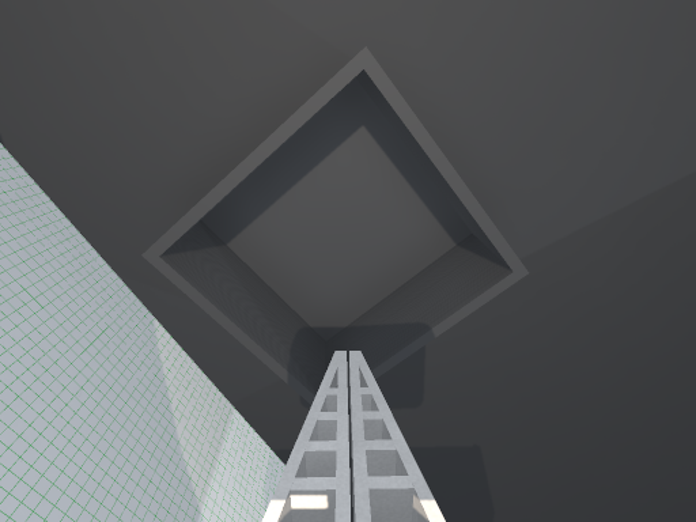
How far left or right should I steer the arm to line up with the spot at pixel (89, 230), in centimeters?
left 20.6 centimeters
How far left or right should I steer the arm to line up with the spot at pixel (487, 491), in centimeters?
right 16.1 centimeters
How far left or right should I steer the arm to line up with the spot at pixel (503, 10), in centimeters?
right 10.9 centimeters
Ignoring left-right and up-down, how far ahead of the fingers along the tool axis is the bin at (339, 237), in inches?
~7.3 inches
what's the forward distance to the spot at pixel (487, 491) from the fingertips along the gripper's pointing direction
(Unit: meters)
~0.198 meters
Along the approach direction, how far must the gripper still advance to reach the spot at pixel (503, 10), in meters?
~0.187 meters
